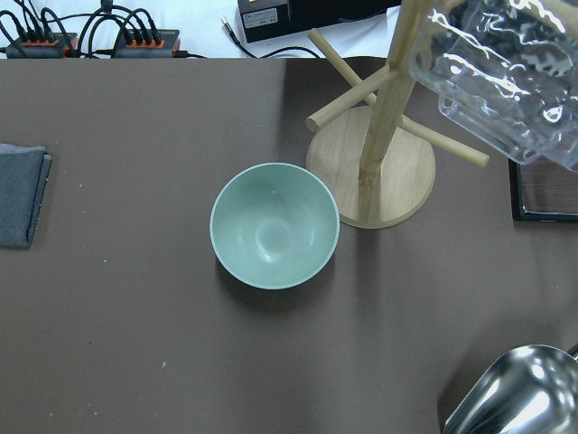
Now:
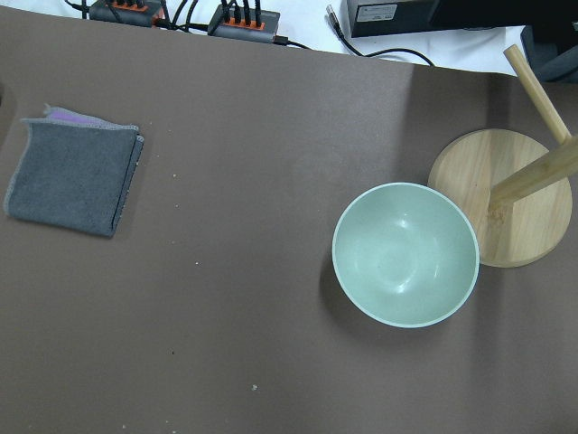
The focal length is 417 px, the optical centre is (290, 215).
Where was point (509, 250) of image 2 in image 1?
[380, 212]
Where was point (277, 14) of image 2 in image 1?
[176, 31]
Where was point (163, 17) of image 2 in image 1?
[75, 48]
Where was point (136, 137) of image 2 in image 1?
[44, 157]
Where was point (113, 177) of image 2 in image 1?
[25, 194]
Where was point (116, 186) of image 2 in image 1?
[28, 202]
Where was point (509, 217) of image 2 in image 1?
[378, 182]
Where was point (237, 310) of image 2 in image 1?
[144, 298]
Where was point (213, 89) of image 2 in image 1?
[110, 105]
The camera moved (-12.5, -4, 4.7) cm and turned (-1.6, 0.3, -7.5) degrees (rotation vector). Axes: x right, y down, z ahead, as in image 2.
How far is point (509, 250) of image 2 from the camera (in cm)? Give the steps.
In image 1: (380, 212)
Lens distortion: small
With the camera's turn undone = (380, 212) rotated by (1.6, -0.3, 7.5) degrees = (378, 212)
Shift in x = 378 - 509 = -131 px
Pixels from centre = 378 - 290 = 88 px
Depth = (focal length * move right - pixels from centre * move ahead) / shift = (417 * (-12.5) - 88 * 4.7) / (-131) = (-5212.5 - 413.6) / (-131) = -5626.1 / (-131) = 42.9 cm
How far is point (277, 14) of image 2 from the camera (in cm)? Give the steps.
In image 1: (176, 31)
Lens distortion: small
With the camera's turn undone = (176, 31) rotated by (1.6, -0.3, 7.5) degrees = (198, 3)
Shift in x = 198 - 277 = -79 px
Pixels from centre = 198 - 290 = -92 px
Depth = (focal length * move right - pixels from centre * move ahead) / shift = (417 * (-12.5) - (-92) * 4.7) / (-79) = (-5212.5 - (-432.4)) / (-79) = -4780.1 / (-79) = 60.5 cm
